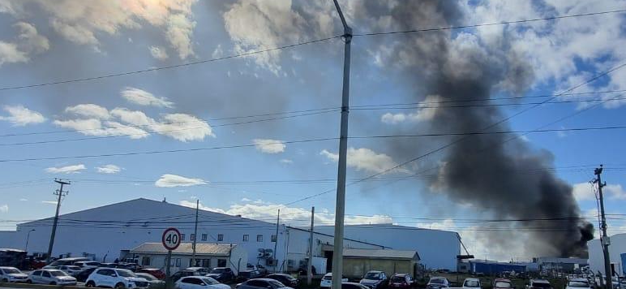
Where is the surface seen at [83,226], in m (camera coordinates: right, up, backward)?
(-32.36, -11.92, -70.69)

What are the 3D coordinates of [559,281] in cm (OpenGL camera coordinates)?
(2263, -1256, -4051)

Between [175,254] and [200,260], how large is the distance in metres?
2.91

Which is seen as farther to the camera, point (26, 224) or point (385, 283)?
point (26, 224)

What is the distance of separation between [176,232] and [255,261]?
47.4 metres

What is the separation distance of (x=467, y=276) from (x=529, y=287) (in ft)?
107

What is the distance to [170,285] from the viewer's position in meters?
21.4

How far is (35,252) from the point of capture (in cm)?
7272

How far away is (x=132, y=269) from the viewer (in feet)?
135

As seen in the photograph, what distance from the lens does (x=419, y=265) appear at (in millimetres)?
64723

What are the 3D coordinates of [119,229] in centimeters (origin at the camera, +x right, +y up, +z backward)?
(-2709, -1228, -6962)

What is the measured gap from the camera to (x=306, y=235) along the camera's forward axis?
229ft

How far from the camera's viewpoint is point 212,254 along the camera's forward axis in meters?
52.9

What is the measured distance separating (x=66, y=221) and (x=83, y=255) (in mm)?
6182

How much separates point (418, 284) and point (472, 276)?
28277mm

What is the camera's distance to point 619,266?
67.4 meters

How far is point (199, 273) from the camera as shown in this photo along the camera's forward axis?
3645cm

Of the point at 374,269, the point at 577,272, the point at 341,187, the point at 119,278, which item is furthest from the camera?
the point at 577,272

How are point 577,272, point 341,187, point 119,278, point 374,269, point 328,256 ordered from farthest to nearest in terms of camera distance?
1. point 328,256
2. point 577,272
3. point 374,269
4. point 119,278
5. point 341,187

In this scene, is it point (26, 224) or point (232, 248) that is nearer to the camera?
point (232, 248)

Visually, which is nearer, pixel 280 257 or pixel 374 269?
pixel 374 269

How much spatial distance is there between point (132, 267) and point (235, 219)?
2531 cm

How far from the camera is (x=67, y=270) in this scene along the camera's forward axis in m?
36.0
